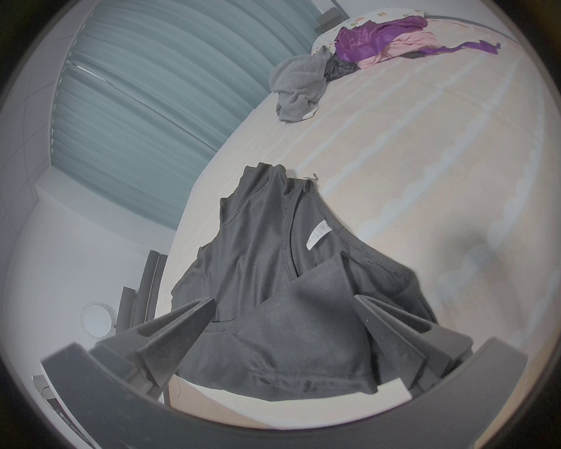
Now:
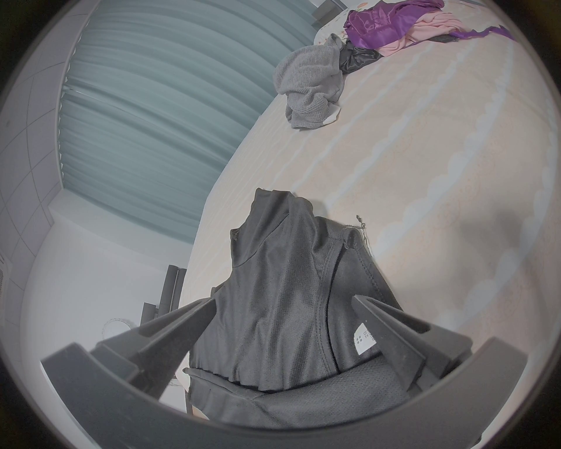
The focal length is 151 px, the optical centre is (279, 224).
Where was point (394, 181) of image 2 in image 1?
[340, 152]
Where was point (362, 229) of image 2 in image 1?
[315, 180]
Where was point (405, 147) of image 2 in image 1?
[352, 132]
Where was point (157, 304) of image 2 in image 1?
[137, 289]
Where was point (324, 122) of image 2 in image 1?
[304, 117]
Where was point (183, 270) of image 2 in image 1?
[165, 254]
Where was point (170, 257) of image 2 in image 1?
[151, 243]
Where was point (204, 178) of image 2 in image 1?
[193, 165]
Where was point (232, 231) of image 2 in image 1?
[222, 199]
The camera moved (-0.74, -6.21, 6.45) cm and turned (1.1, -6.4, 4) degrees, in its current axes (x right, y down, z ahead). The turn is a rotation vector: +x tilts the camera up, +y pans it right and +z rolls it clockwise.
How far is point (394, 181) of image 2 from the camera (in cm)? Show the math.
Same point in image 1: (340, 152)
Lens distortion: too large to triangulate
Depth ≈ 11.5 cm
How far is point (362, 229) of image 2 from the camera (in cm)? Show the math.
Same point in image 1: (315, 180)
Lens distortion: too large to triangulate
Depth ≈ 12.6 cm
